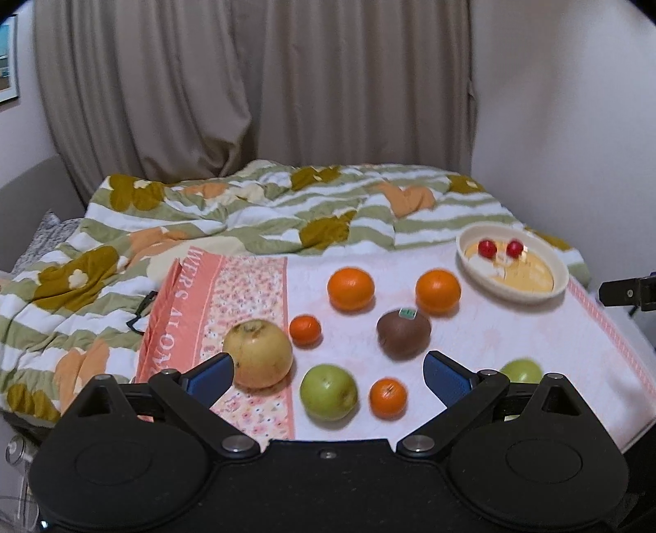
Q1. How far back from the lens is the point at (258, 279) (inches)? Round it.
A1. around 18 inches

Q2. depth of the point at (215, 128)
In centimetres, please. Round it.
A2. around 115 centimetres

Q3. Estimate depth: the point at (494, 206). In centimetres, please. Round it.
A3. around 98 centimetres

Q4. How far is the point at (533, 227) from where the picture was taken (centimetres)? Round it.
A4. around 103 centimetres

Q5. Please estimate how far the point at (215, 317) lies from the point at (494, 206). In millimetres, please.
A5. around 1012 millimetres

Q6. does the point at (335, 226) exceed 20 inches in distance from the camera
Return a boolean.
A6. true

